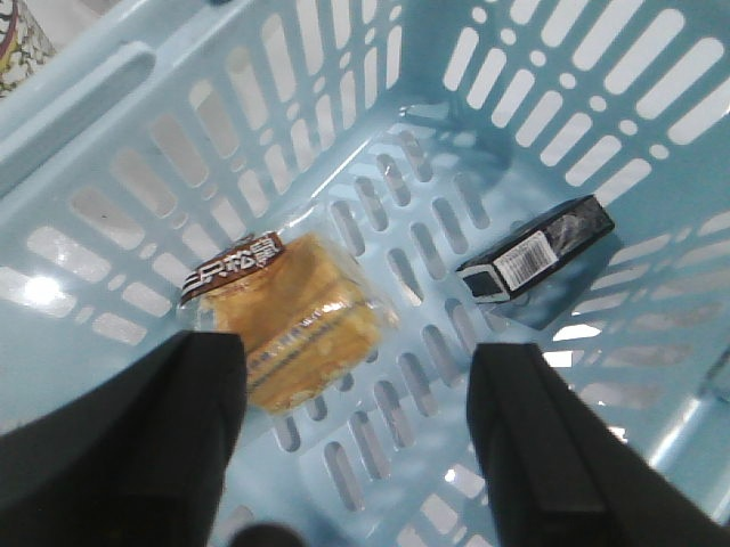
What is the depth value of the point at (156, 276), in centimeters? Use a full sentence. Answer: The point at (156, 276) has a depth from the camera of 27.5 centimeters.
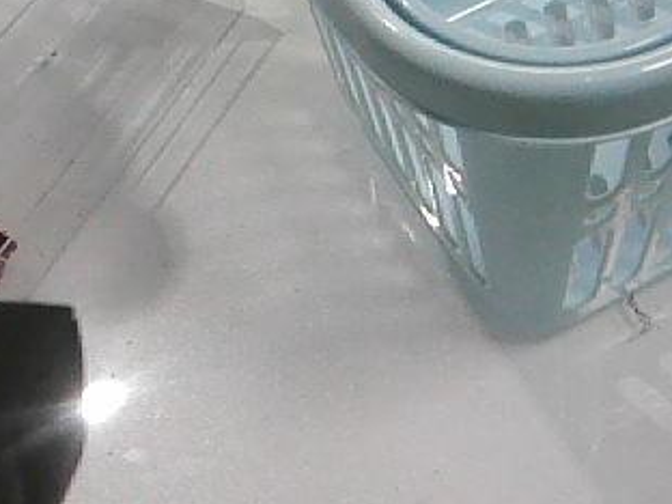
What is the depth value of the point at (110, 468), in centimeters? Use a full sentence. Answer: The point at (110, 468) has a depth from the camera of 40.5 centimeters.
